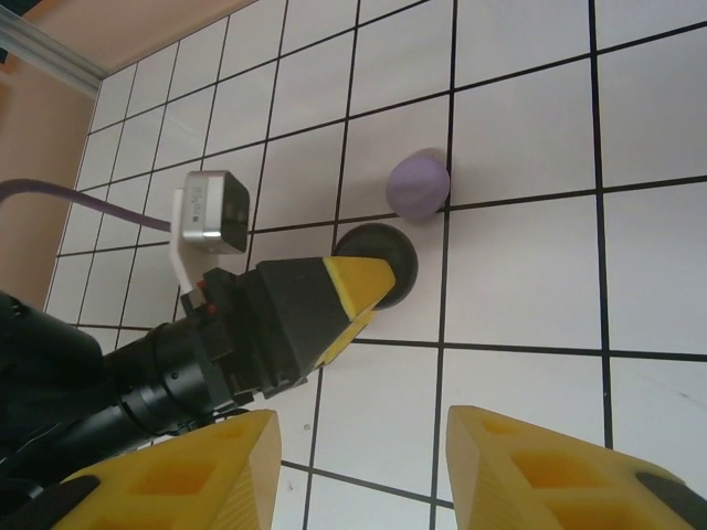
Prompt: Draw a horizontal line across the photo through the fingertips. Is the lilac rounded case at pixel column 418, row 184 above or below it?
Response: above

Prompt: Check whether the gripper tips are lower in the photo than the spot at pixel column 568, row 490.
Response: no

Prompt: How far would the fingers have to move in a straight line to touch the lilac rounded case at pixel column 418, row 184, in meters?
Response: ~0.25 meters

